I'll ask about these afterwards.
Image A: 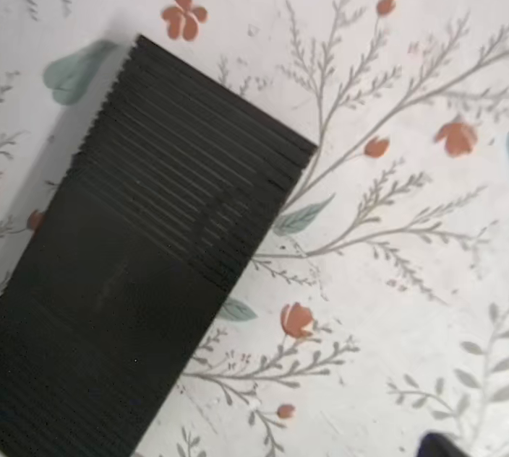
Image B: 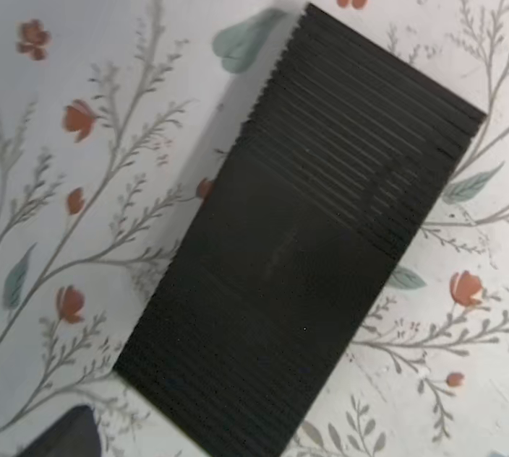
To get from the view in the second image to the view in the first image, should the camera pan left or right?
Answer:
right
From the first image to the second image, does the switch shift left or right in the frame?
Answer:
right
